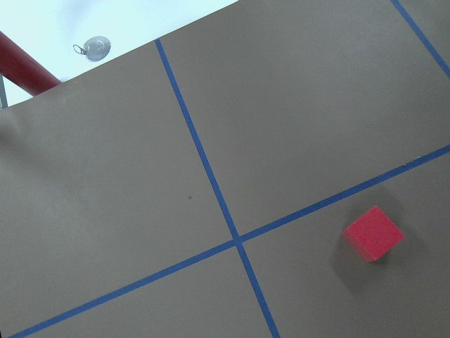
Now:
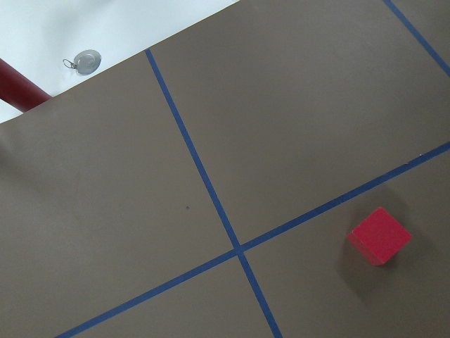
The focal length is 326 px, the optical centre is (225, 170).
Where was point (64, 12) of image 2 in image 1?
out of view
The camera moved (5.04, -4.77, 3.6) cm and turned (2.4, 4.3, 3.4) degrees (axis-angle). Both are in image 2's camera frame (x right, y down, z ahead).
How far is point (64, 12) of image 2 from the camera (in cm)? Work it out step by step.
In image 1: out of view, so can't triangulate
Depth by eye: about 66.7 cm
